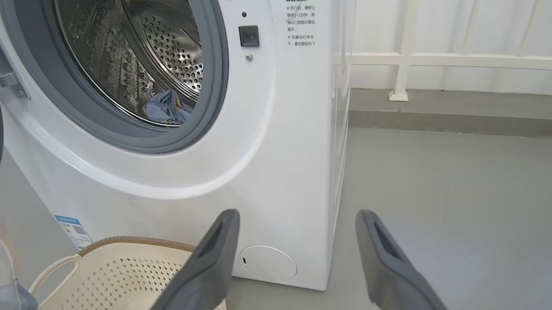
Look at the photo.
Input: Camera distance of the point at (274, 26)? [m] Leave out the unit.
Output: 0.303
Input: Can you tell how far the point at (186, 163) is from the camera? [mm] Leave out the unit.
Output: 460
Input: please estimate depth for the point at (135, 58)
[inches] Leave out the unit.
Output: 24.4
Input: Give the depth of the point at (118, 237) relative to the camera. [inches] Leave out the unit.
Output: 20.9
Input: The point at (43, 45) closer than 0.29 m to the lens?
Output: no
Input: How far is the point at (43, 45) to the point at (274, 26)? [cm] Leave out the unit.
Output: 37.6
